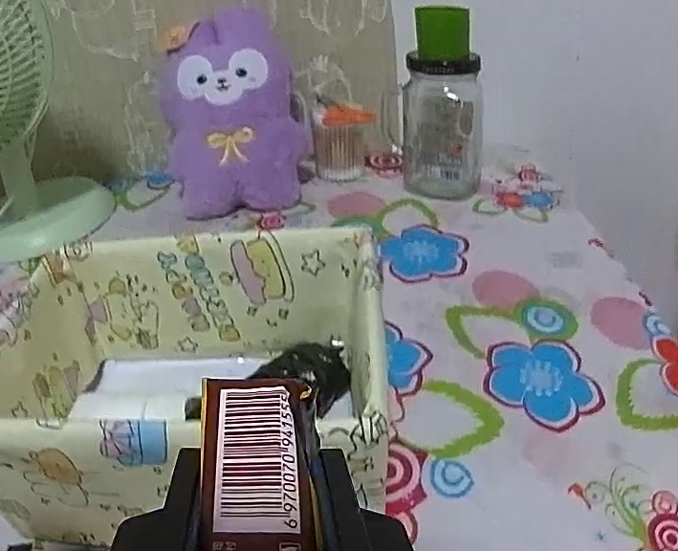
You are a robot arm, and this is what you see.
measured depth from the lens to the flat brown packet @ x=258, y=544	0.088 m.
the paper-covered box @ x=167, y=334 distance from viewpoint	0.359 m.
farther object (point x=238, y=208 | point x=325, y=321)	Point x=238, y=208.
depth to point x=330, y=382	0.329 m.
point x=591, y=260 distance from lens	0.480 m.
